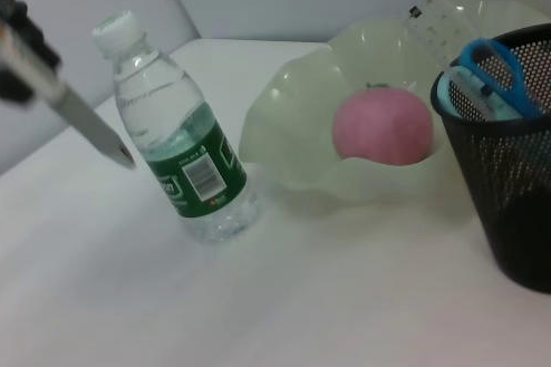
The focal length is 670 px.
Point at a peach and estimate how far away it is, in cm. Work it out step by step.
Position in the image: (380, 127)
Edge pixels: (334, 121), (433, 130)
Size in pixels = √((433 - 334)² + (130 - 121)²) = 99 px
Physical size ≈ 6.3 cm
Distance from the camera = focal length × physical size / size in pixels = 670 × 6.3 / 99 = 42.6 cm
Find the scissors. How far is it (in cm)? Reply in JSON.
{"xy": [498, 71], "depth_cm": 33.7}
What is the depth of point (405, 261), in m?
0.391
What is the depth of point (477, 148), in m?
0.299
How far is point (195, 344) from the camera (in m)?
0.415
